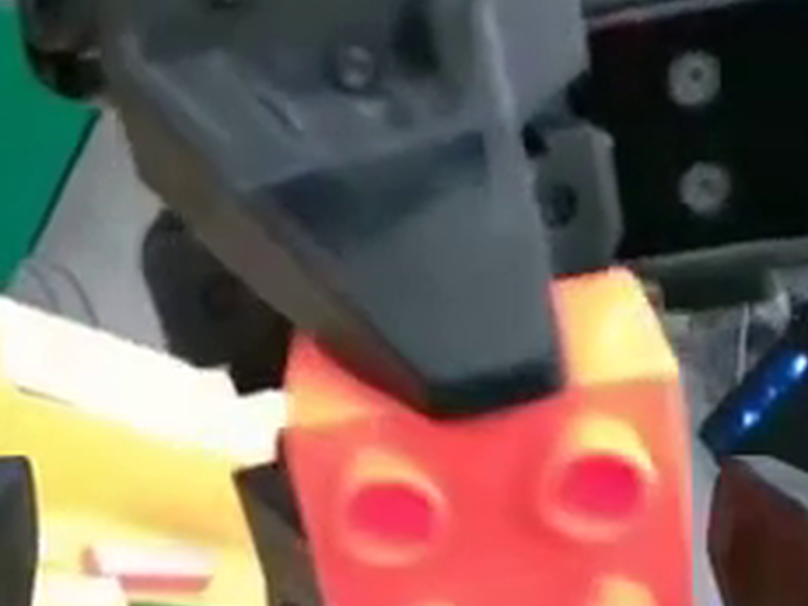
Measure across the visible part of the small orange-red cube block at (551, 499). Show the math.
True size ~ 3.1 cm
Opposite edges: (313, 558), (687, 466)
Apparent size = sqrt((687 - 313)**2 + (558 - 466)**2) = 385 px
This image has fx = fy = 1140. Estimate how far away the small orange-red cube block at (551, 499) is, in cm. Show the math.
Distance = focal length * true size / apparent size = 1140 * 3.1 / 385 = 9.2 cm
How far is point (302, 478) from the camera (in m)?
0.095
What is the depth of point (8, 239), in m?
1.673
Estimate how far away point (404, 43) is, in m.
0.131
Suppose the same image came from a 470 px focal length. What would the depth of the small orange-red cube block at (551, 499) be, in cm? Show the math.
Distance = focal length * true size / apparent size = 470 * 3.1 / 385 = 3.8 cm
